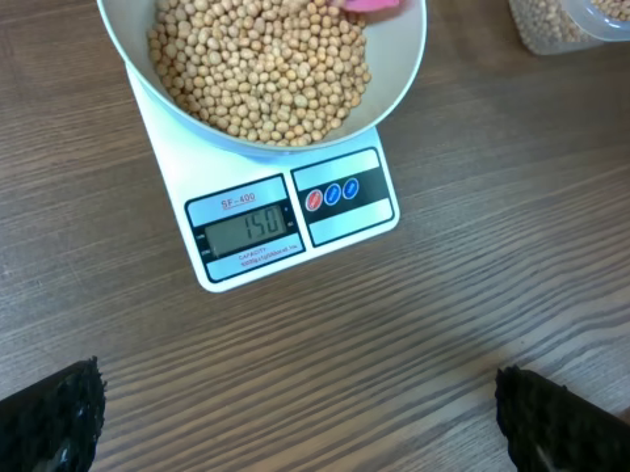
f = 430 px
[INFO] the scale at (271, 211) forward offset from fingertips along the approach axis: 19.4 cm
[INFO] measured fingertip distance to the bowl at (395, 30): 22.6 cm
[INFO] hand lateral shift for the scale: left 2.7 cm
